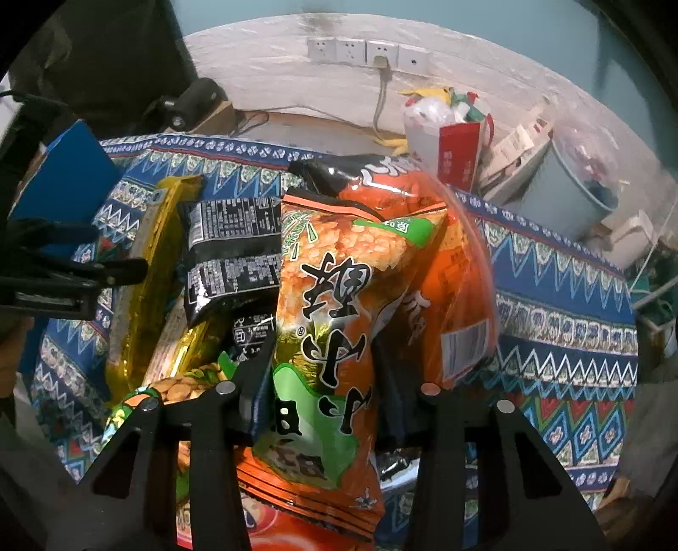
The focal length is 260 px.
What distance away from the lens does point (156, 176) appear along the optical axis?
0.749ft

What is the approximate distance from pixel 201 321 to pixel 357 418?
0.329ft

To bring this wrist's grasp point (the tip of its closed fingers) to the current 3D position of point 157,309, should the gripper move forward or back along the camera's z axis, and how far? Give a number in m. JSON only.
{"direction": "forward", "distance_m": 0.047}

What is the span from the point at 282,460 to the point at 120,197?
30.1 cm

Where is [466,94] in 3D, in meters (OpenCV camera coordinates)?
(0.333, -0.432, 0.452)

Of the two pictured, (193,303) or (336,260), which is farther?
(193,303)

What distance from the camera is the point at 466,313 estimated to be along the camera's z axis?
0.336ft

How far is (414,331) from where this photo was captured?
11.0 centimetres

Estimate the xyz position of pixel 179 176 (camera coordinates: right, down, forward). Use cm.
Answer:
(-15.6, -10.3, 22.8)

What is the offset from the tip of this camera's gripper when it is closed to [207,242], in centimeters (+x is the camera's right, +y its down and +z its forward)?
(-7.1, -5.5, 1.2)

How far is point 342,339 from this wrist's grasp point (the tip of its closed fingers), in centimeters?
4.7

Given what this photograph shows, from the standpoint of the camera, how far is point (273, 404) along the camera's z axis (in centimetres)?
8.5

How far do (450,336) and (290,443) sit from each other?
76 millimetres

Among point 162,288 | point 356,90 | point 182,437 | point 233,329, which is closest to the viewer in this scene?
point 182,437

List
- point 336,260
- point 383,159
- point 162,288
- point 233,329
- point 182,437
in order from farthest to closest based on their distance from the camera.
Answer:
point 162,288, point 233,329, point 383,159, point 336,260, point 182,437

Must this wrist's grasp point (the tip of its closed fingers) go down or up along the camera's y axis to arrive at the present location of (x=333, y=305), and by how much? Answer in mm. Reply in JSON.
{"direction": "up", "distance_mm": 26}

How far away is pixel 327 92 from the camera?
667mm

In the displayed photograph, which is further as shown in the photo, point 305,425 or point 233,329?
point 233,329

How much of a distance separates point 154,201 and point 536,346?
335 millimetres

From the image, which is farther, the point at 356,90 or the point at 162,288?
the point at 356,90

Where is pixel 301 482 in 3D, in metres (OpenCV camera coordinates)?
(-0.010, 0.082, 0.079)

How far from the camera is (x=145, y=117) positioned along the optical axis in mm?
619

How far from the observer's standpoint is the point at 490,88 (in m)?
0.43

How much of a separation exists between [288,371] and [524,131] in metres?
0.71

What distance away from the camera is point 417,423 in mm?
64

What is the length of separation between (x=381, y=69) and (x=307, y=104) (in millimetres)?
293

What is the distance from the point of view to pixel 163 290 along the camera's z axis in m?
0.18
